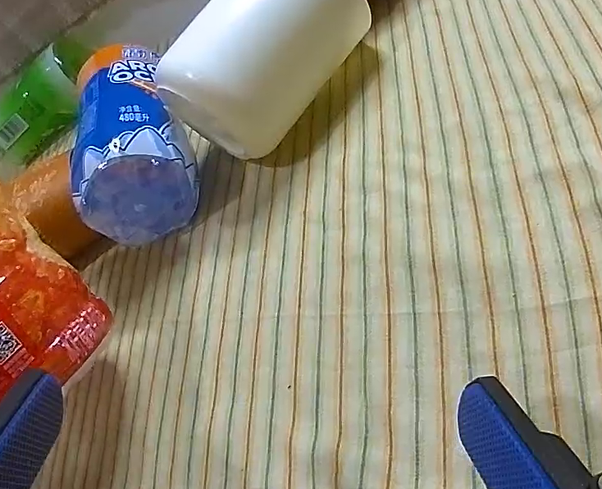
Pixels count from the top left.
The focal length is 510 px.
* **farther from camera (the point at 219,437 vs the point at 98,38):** the point at 98,38
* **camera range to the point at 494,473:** 91 mm
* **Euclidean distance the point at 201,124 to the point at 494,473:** 212 mm
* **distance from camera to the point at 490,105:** 215 mm
